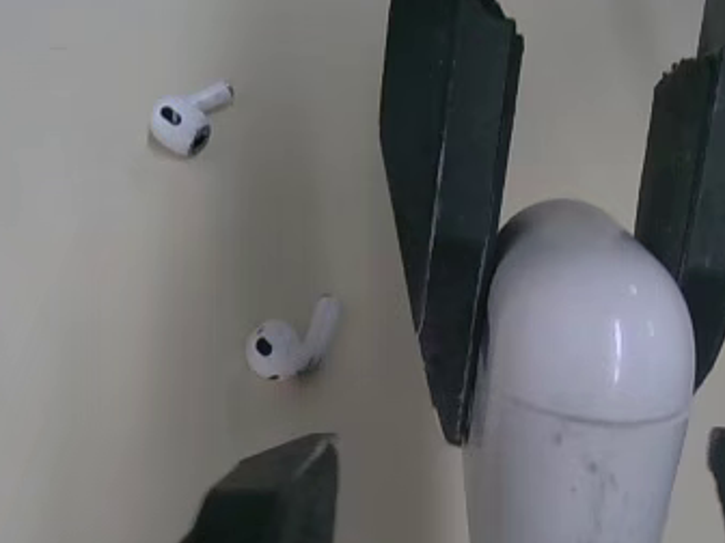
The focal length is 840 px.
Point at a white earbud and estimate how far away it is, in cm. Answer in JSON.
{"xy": [275, 350], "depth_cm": 21.1}
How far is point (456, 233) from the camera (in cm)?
9.0
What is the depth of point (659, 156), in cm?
9.7
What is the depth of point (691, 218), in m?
0.087
